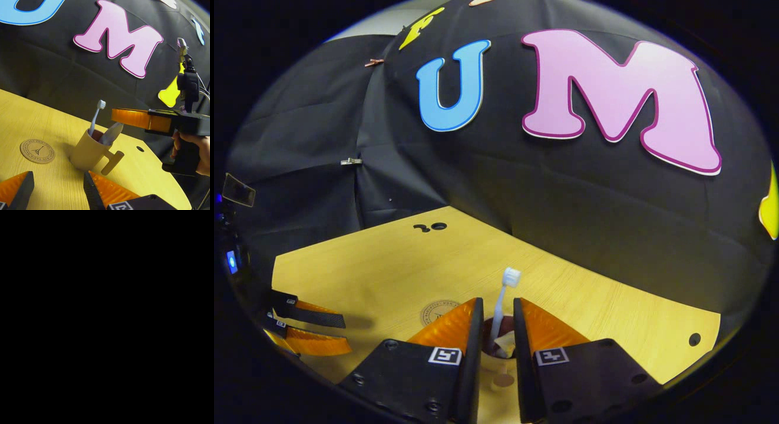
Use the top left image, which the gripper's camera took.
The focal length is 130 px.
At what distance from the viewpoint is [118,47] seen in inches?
18.93

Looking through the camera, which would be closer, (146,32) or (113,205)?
(113,205)

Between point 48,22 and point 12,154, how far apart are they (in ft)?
1.61

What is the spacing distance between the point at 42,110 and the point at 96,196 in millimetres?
466

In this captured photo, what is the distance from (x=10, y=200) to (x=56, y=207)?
0.13m

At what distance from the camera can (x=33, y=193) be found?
0.446 feet

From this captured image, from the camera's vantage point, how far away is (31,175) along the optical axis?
0.364 ft

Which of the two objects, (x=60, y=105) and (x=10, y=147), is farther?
(x=60, y=105)

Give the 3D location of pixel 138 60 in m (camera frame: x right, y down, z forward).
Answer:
(0.159, -0.216, 0.534)

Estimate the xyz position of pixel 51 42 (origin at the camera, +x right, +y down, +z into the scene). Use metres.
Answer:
(-0.172, -0.266, 0.396)

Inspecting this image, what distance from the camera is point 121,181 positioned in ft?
0.99

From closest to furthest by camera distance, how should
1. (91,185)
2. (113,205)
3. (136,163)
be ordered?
1. (113,205)
2. (91,185)
3. (136,163)

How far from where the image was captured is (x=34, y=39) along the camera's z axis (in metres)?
0.37

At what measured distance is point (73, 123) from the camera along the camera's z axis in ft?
1.71

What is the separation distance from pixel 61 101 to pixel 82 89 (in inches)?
4.46

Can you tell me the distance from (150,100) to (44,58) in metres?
0.54

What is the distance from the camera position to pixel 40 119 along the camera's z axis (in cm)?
39.4

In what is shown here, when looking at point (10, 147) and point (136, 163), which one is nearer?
point (10, 147)

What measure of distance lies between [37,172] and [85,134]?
13.5cm

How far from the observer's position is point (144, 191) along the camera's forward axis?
0.987 ft

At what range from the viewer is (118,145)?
542 mm

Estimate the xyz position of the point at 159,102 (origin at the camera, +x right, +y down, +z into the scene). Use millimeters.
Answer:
(311, -18, 684)

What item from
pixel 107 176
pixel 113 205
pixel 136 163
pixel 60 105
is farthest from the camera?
pixel 60 105
